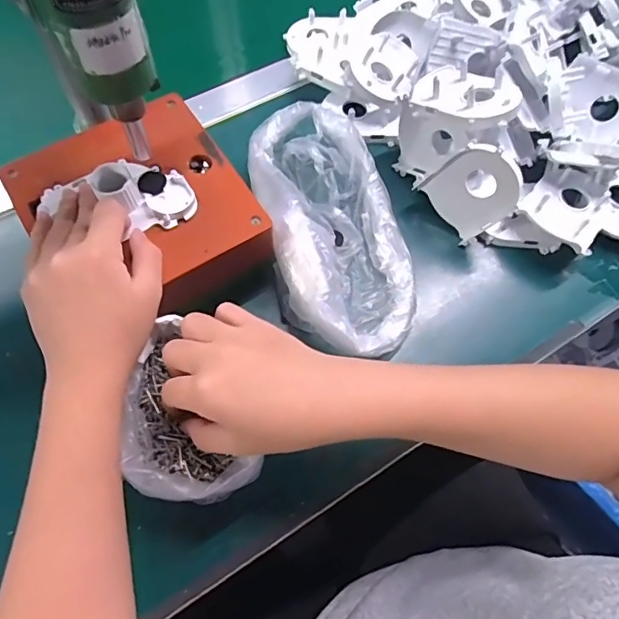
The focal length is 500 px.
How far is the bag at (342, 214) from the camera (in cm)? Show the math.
Edge pixels: (302, 100), (362, 357)
Real size: about 22.3 cm
Apparent size = sqrt((362 - 302)^2 + (357 - 100)^2) = 264 px
Distance from the camera = focal length * real size / apparent size = 500 * 22.3 / 264 = 42.2 cm
